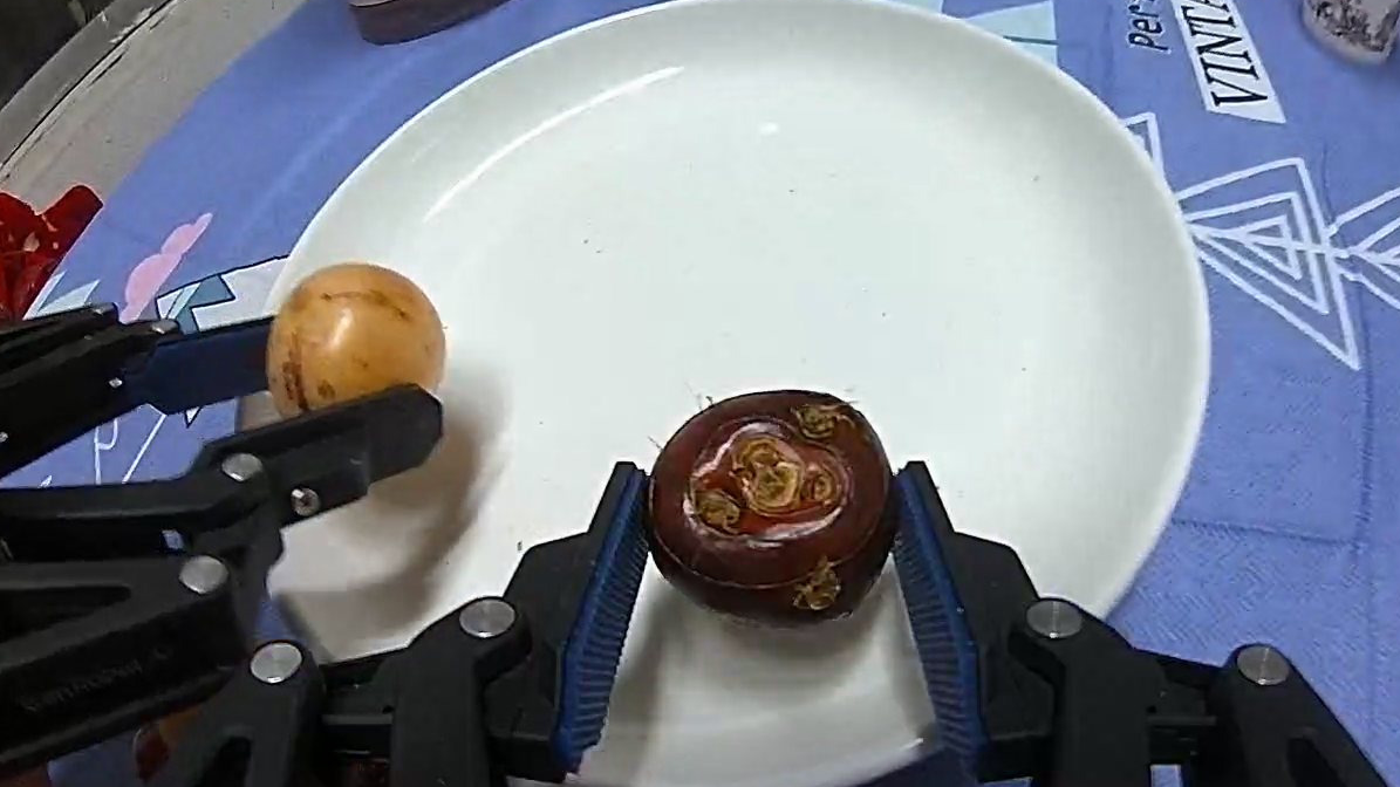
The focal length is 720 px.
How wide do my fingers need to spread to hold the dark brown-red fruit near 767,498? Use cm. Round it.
4 centimetres.
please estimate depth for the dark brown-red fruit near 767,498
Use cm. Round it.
11 centimetres.
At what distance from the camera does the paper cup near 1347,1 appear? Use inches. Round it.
9 inches.
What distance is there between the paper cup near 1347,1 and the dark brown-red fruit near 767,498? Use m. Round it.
0.34 metres.
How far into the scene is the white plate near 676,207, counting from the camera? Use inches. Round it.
9 inches.
